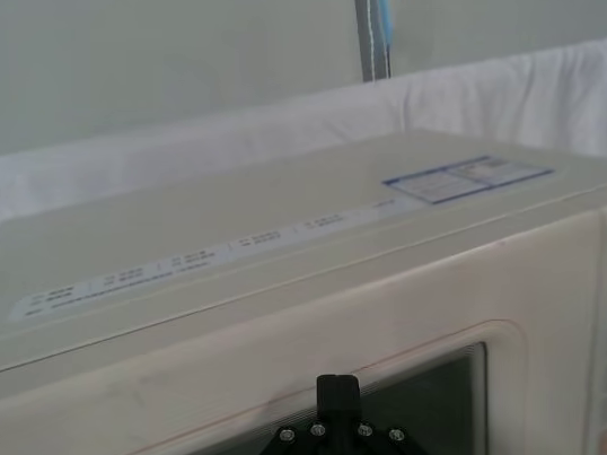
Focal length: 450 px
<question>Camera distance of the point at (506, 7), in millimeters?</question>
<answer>820 mm</answer>
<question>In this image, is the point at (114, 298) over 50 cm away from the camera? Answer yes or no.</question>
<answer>no</answer>
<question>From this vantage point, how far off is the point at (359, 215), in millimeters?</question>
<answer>269 mm</answer>
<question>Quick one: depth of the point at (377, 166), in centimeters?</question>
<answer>38.3 cm</answer>
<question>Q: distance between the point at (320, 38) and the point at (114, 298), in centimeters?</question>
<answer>65.1 cm</answer>
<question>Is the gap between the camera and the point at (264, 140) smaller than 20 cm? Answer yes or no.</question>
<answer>no</answer>
